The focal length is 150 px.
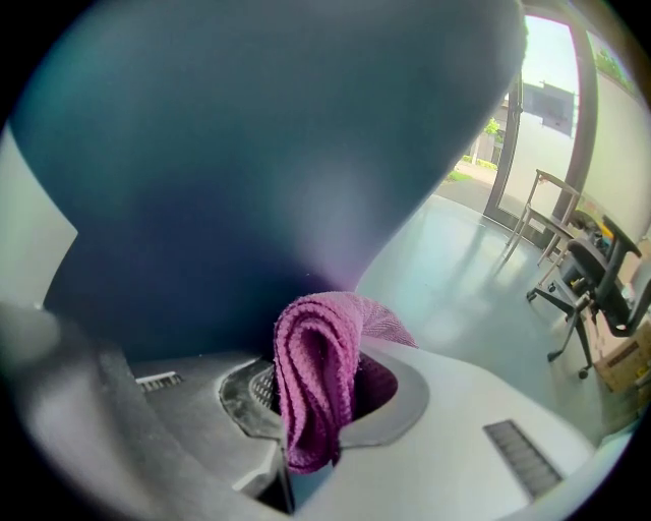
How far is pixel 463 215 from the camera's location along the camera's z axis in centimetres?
124.4

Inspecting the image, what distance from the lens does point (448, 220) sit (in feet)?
3.816

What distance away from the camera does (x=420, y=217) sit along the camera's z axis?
1210 mm

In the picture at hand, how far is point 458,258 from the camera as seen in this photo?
0.814m

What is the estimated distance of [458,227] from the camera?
107.0 centimetres

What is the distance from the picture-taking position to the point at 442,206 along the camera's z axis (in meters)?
1.403

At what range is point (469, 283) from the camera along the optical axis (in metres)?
0.685
